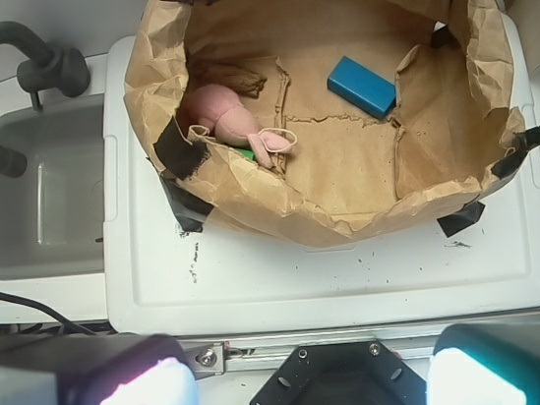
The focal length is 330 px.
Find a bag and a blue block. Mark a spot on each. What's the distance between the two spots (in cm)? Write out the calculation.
Bag: pixel (296, 202), depth: about 16.9 cm
Blue block: pixel (363, 86), depth: about 28.6 cm
Gap across the image: about 13.2 cm
Depth gap = 28.6 - 16.9 = 11.7 cm
Distance = sqrt(gap across the image^2 + depth gap^2) = sqrt(13.2^2 + 11.7^2) = 17.6 cm
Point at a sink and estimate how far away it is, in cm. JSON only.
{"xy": [49, 197], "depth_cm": 38.3}
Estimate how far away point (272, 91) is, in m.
0.301
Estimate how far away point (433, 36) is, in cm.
28.7
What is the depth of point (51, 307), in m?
0.310
